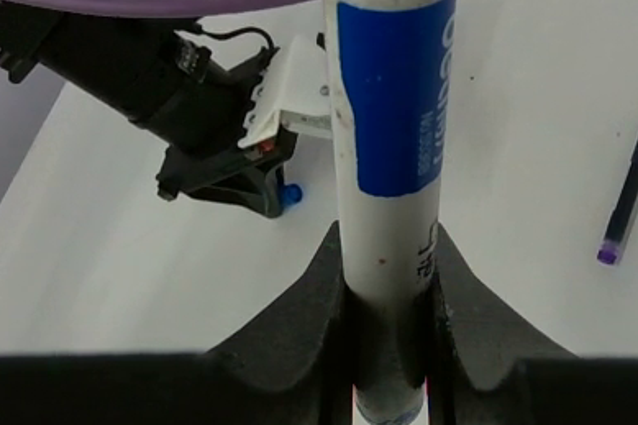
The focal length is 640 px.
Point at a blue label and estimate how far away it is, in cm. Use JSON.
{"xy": [396, 53], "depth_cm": 6.8}
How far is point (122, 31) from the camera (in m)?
0.34
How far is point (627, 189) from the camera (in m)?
0.35
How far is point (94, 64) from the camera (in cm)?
33.5
